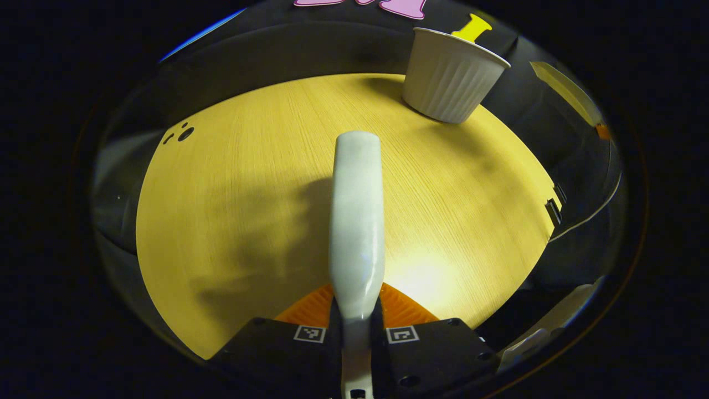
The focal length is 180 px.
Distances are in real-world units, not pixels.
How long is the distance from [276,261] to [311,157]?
0.511 ft

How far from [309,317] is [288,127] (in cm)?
28.6

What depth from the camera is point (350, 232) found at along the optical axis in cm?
10.9

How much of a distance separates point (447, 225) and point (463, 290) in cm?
10.2

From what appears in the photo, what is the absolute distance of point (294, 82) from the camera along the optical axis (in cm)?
33.1

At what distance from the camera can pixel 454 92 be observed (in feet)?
0.72

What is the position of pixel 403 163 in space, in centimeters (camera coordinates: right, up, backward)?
(6.9, 6.3, -24.2)

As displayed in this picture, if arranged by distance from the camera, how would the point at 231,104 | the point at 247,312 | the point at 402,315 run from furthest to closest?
the point at 231,104 → the point at 247,312 → the point at 402,315

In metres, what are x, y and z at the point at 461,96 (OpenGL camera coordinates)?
(0.193, 0.217, -0.222)

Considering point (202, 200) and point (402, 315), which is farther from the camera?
point (202, 200)

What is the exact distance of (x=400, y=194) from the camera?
0.22 meters

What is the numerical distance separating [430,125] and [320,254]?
0.32 m

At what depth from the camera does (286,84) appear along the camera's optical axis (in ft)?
1.07

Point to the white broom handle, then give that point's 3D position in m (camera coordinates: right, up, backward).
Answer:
[357, 216], at (0.001, -0.011, -0.113)

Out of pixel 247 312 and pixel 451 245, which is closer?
pixel 247 312

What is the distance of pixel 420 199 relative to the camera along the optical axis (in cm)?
21.8

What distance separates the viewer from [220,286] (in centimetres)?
14.1

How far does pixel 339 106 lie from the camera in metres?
0.29
